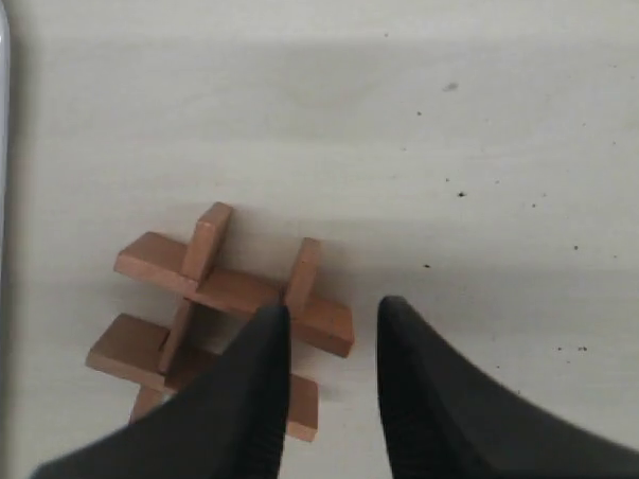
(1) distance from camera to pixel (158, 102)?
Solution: 16.3 centimeters.
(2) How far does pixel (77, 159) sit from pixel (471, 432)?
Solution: 14.9 centimeters.
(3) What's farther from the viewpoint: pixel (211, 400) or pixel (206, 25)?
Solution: Pixel (206, 25).
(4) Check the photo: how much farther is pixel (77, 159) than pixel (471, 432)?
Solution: 10.3 centimeters.
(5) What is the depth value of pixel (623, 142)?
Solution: 16.8 centimeters.
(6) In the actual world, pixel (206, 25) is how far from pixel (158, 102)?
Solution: 2.8 centimeters.
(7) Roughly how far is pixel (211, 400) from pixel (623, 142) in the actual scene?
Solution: 15.5 centimeters.
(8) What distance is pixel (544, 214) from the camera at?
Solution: 17.4 centimeters.
